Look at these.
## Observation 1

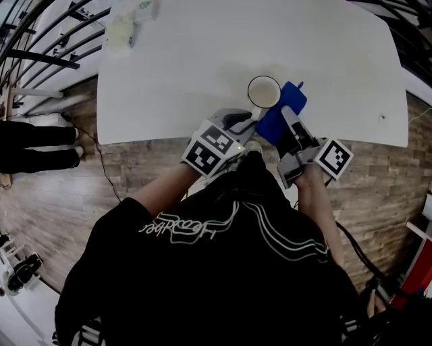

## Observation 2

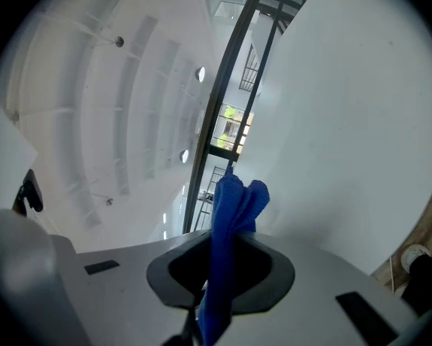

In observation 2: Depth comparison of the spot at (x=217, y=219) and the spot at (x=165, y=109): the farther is the spot at (x=165, y=109).
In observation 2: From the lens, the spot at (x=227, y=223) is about 0.07 m away.
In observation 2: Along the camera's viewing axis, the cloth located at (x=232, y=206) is 0.08 m out.
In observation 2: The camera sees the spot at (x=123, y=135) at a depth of 2.78 m.
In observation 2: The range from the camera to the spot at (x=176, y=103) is 4.42 m.
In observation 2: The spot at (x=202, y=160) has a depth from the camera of 0.77 m.
